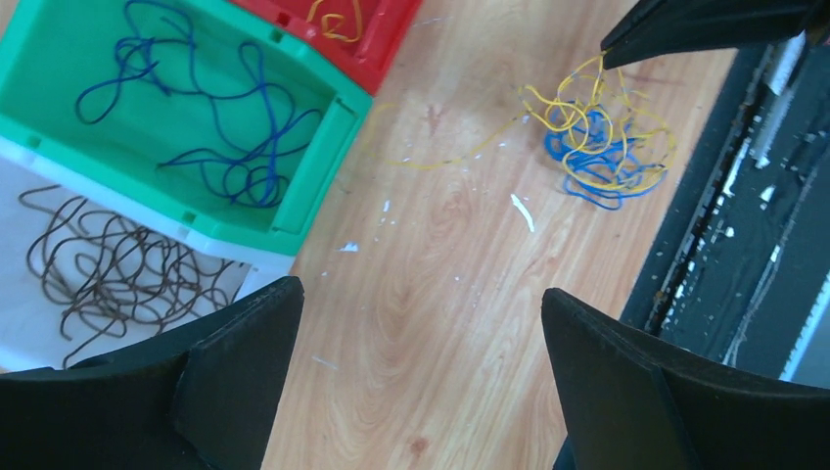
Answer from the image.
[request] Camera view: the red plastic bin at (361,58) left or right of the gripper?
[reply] Left
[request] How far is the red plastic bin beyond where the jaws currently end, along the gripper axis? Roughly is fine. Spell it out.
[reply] One hundred seventy-five millimetres
